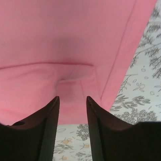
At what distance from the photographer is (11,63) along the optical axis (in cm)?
18.6

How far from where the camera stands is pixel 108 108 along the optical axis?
0.235 m

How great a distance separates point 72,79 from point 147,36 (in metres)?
0.119

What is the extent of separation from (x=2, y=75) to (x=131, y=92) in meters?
0.206

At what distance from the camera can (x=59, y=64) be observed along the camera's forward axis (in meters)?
0.190

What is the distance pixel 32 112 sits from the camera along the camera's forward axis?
9.15 inches

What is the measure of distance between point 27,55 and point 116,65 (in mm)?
127

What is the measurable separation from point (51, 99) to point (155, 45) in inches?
6.88

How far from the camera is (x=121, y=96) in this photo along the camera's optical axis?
223 millimetres

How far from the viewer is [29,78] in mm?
199

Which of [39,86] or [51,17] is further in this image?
[39,86]

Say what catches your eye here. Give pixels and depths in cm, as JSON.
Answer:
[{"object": "pink hem", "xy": [50, 40], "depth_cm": 17.3}]

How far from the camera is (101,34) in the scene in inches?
6.80

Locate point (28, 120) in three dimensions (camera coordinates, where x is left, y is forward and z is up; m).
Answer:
(0.032, 0.078, -0.024)

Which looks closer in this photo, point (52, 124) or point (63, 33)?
point (52, 124)

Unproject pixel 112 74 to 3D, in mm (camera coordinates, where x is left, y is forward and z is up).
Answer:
(-48, 202, 10)

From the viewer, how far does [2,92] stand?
208mm

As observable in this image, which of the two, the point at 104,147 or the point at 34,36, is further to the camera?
the point at 34,36
